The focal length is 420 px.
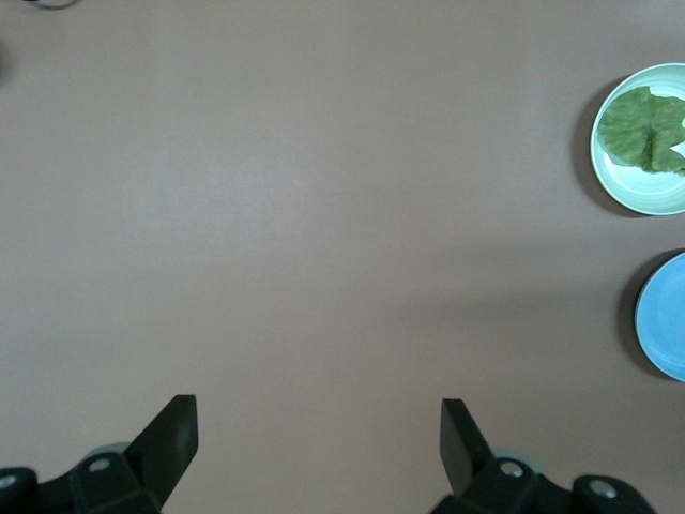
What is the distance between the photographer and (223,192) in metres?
0.611

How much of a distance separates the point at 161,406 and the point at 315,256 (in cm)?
34.2

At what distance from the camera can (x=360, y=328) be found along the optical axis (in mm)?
623

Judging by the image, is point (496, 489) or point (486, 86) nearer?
point (496, 489)

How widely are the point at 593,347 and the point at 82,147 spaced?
2.677ft

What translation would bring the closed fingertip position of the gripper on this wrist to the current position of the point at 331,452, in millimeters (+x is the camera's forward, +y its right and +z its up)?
(481, -13, -235)

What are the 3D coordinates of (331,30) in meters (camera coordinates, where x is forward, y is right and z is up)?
(0.581, -0.021, 0.326)

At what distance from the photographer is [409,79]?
0.583 metres

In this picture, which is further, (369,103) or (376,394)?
(376,394)

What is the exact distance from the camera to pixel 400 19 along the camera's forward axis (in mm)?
575

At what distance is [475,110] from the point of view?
22.97 inches

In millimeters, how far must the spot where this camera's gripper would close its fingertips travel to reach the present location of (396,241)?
460

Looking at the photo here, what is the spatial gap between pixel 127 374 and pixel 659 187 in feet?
2.736

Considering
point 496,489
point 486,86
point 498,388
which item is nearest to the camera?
point 496,489

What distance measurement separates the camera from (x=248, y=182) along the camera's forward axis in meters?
0.608

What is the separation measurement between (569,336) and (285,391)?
0.436 meters

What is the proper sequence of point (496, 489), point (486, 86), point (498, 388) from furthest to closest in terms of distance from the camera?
point (498, 388) > point (486, 86) > point (496, 489)

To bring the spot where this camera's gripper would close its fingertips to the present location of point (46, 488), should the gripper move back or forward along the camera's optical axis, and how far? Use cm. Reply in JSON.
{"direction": "back", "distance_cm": 5.8}

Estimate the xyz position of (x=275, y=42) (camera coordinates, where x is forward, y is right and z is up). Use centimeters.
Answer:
(58.6, -10.0, 31.2)

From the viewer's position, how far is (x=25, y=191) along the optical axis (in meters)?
0.623

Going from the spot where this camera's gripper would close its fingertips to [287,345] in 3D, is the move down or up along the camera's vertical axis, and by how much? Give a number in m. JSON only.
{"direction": "down", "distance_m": 0.065}

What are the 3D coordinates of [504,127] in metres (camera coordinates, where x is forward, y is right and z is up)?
(0.584, 0.225, 0.189)

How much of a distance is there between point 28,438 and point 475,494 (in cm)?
82.1

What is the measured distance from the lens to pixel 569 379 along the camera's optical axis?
0.617 m

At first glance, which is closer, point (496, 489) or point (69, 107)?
point (496, 489)

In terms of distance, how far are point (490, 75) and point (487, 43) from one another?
44 millimetres

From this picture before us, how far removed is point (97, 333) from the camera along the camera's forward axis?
64.2 centimetres
